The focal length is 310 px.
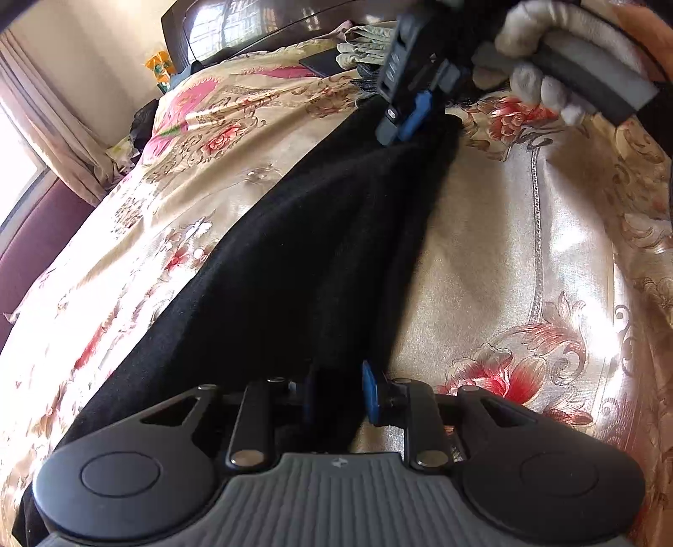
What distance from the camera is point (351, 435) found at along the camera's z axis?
0.138 m

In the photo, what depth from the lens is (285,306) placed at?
0.598 ft

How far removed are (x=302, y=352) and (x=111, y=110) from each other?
247.4 centimetres

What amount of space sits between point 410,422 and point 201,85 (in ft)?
3.382

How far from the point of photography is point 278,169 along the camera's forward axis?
356 mm

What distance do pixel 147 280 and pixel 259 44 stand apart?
0.999 meters

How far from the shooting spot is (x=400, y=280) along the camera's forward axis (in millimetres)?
182

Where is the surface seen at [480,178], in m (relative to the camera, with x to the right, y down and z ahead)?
(0.111, -0.088, 0.214)

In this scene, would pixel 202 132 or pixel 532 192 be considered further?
pixel 202 132

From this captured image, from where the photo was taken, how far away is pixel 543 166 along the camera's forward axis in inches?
6.33

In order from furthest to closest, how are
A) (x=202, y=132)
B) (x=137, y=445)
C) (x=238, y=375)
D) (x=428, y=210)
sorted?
(x=202, y=132), (x=428, y=210), (x=238, y=375), (x=137, y=445)

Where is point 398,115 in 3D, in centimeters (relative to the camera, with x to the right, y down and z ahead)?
(4.7, -13.8, 21.3)

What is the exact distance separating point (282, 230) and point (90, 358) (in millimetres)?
304

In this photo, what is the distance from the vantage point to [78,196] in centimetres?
144.8

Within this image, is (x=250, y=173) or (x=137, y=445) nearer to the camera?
(x=137, y=445)

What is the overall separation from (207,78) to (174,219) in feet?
2.131

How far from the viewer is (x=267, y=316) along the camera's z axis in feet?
0.592

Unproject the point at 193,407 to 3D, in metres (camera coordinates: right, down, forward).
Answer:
(-0.041, 0.033, 0.078)

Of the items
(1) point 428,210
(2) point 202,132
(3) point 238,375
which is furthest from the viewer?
(2) point 202,132

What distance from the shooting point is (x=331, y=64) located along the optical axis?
0.539 metres

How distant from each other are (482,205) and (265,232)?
15.1cm

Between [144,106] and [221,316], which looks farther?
[144,106]

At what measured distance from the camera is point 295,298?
18.3cm
